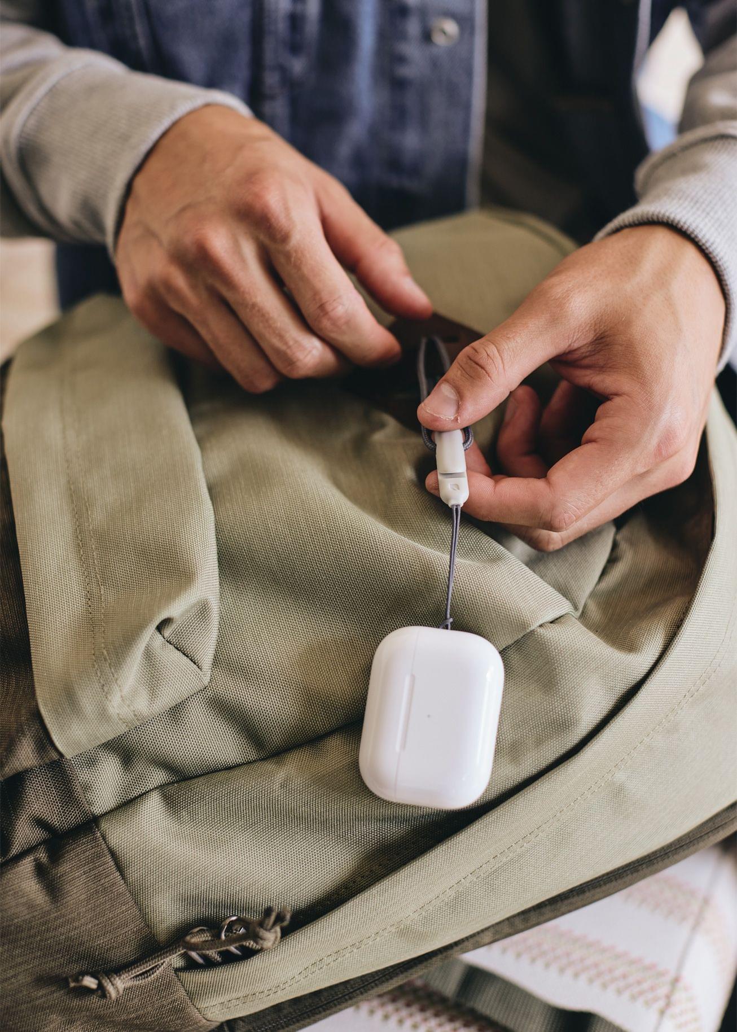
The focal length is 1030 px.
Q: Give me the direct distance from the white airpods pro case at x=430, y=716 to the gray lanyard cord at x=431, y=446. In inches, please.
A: About 3.9 in.
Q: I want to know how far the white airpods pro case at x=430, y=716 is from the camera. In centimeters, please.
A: About 33.9 cm.
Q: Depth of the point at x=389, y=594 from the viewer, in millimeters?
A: About 361 mm.
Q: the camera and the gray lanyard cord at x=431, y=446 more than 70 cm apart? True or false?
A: False.
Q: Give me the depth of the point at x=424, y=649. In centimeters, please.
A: About 34.1 cm.
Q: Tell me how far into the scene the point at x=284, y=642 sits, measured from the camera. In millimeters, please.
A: About 362 mm.
